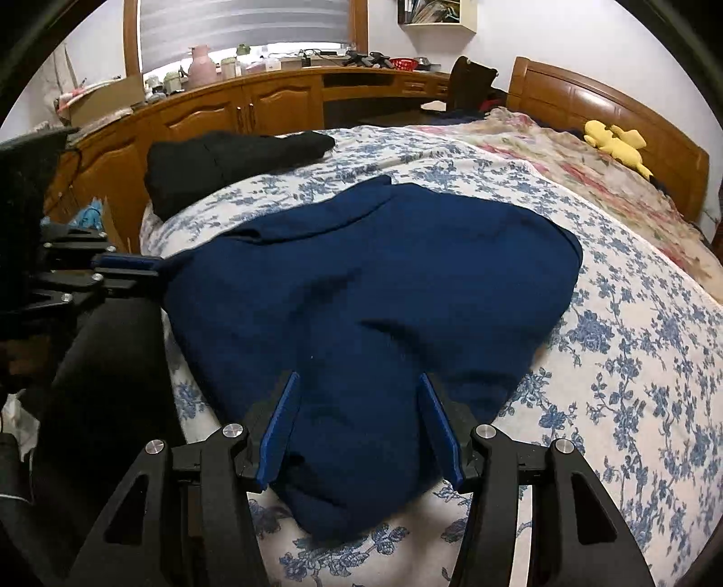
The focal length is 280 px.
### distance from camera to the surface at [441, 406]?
0.089 metres

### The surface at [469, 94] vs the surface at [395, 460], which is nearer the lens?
The surface at [395, 460]

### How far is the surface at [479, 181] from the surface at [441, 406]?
0.436 metres

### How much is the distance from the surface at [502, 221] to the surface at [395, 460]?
0.214 metres

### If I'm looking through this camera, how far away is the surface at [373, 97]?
1.142 metres

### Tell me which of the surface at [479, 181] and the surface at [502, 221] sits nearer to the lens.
The surface at [502, 221]

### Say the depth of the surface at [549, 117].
1.057 metres

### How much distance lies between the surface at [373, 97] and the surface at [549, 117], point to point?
1.024 metres

